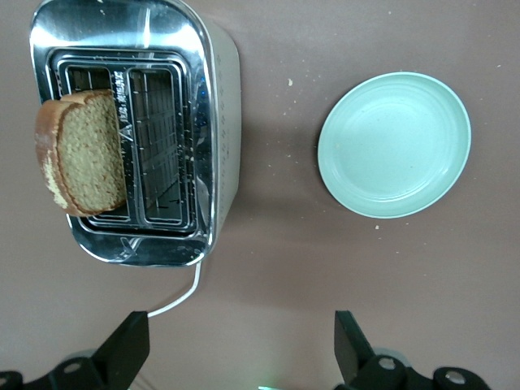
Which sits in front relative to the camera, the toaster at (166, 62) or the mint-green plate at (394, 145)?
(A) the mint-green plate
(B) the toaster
B
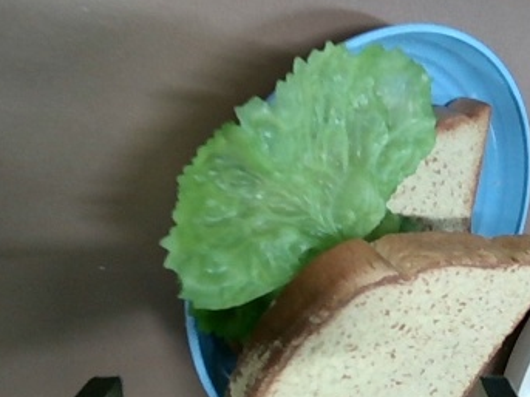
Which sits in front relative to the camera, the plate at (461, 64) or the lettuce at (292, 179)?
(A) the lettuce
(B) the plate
A
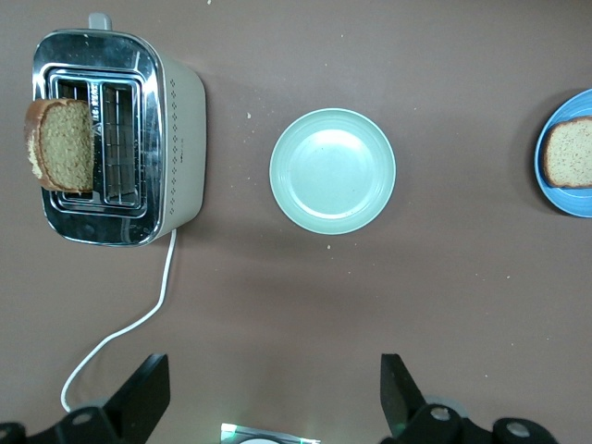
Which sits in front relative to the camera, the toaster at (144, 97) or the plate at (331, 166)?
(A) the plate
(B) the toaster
B
